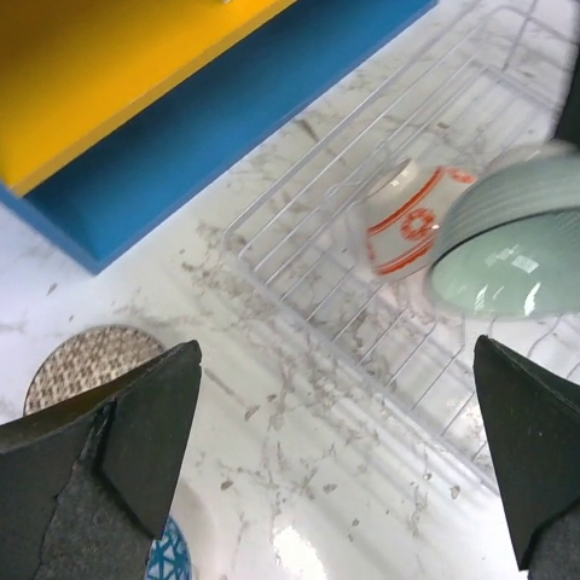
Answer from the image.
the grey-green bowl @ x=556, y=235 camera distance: 0.212 metres
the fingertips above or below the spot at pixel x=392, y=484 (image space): above
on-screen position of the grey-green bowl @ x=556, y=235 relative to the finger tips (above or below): above
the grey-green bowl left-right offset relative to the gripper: right: 0.098 metres
